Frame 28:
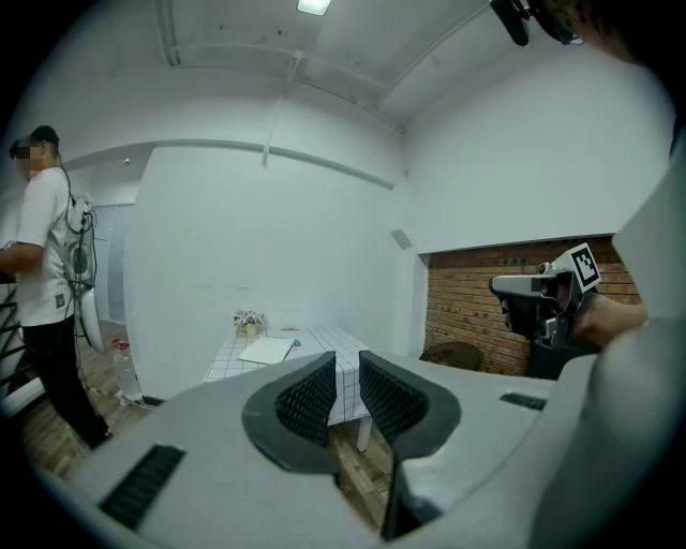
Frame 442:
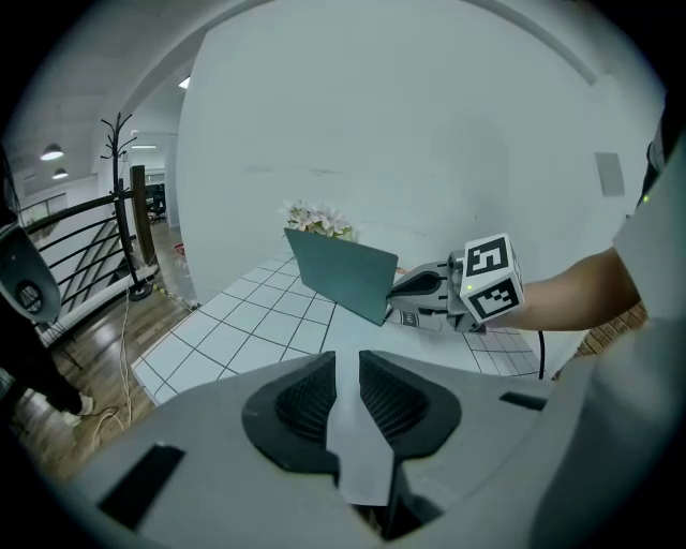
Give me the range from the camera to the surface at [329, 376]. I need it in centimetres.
Roughly 9.8 cm from the viewpoint.
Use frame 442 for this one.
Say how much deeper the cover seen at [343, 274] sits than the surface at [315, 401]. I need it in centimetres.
22.0 cm more distance.
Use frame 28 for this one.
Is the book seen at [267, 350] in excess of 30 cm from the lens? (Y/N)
Y
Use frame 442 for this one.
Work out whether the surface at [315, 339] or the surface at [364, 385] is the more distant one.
The surface at [315, 339] sits farther back.
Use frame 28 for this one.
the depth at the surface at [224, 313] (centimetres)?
Approximately 97.2 cm.
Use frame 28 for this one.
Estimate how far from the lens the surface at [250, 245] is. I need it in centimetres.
Close to 106.0 cm.
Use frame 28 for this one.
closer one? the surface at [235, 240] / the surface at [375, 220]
The surface at [235, 240] is nearer.
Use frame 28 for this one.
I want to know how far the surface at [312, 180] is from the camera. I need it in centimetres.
125.2 cm from the camera.
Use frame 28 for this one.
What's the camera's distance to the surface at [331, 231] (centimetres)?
Its depth is about 132.5 cm.
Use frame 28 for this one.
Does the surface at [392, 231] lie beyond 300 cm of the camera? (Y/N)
N
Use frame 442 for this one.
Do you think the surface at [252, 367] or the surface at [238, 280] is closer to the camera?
The surface at [252, 367], I think.
